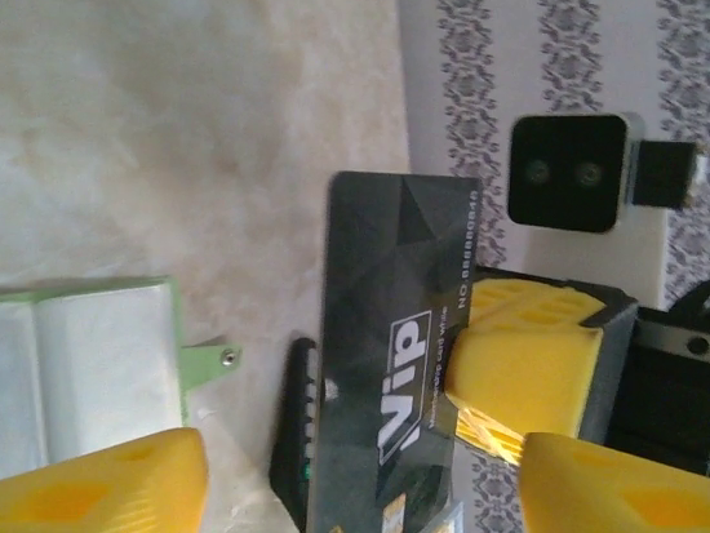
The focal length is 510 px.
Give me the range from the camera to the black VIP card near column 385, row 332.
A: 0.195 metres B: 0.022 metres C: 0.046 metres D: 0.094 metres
D
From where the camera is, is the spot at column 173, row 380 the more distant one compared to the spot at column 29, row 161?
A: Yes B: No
A
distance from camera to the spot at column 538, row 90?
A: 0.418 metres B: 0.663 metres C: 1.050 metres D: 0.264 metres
B
